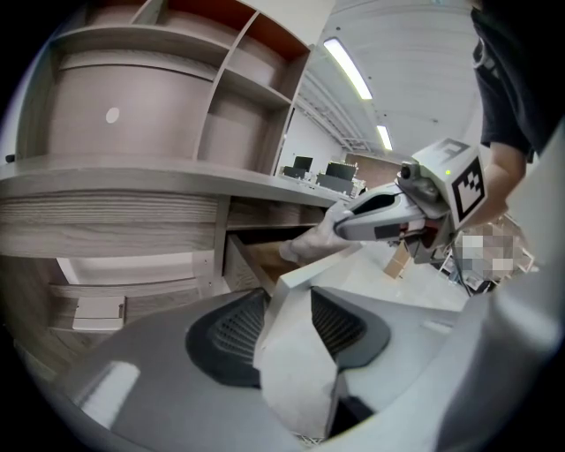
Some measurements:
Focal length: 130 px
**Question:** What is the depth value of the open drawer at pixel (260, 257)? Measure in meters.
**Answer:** The open drawer at pixel (260, 257) sits about 0.218 m away.

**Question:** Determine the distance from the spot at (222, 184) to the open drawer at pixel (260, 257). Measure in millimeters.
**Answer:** The distance is about 164 mm.

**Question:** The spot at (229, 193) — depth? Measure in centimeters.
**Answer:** The depth is 8.1 cm.

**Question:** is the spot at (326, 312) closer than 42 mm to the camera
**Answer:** nope

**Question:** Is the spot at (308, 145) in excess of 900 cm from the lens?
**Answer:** nope

